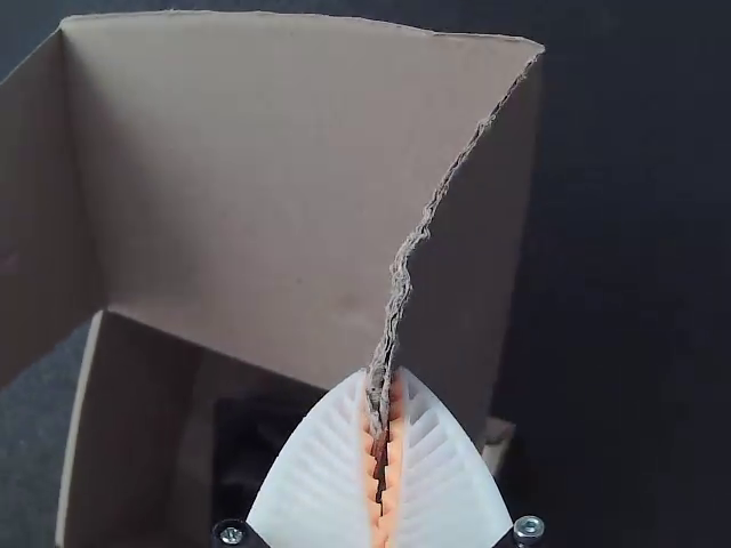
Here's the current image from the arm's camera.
So which is further, pixel (533, 336) or pixel (69, 321)? Reply in plain English.
Pixel (533, 336) is deeper.

i need the depth for the fan near (246, 438)
Reply in plain English.
That's 28.3cm.

Is pixel (509, 460) nearer than 20cm to the camera or not? Answer yes or no.
No

From where this photo was taken, how far away is pixel (507, 351)? Reply in plain English.
About 28.8cm.

what is distance of pixel (229, 458) to the camera
Reply in plain English.
The depth is 28.3cm.

What's the camera's distance to pixel (163, 26)? Reply in plain English.
Estimated at 18.4cm.

Pixel (280, 313) — depth? Reply in plain English.
Somewhere near 21.3cm.

